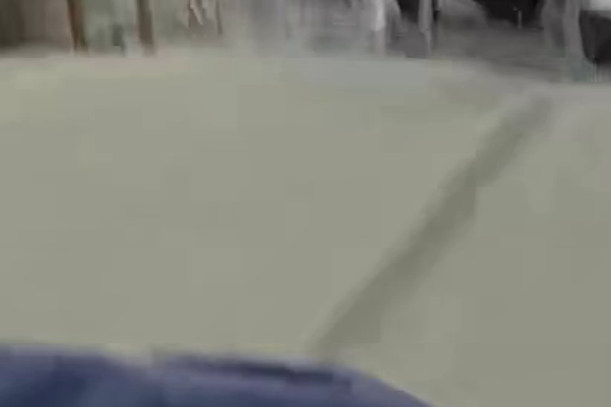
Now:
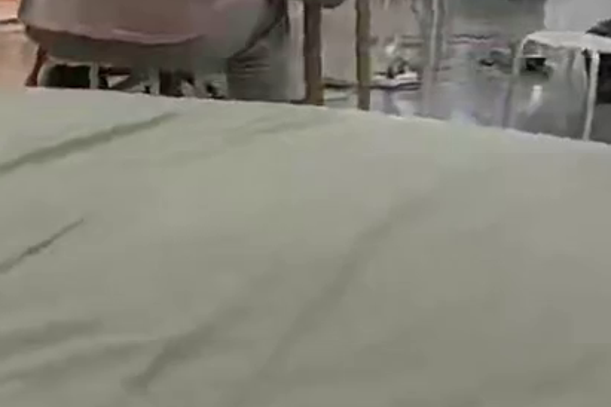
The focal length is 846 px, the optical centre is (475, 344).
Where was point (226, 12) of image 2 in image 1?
out of view
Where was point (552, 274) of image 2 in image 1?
[148, 202]
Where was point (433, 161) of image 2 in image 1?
[94, 95]
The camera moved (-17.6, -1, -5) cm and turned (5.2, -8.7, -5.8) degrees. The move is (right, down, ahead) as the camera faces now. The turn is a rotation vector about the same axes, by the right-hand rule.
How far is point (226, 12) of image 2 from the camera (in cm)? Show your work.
Same point in image 1: out of view, so can't triangulate
Estimated depth ≈ 145.9 cm
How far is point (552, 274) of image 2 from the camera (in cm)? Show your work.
Same point in image 1: (148, 202)
Lens distortion: too large to triangulate
Estimated depth ≈ 59.4 cm
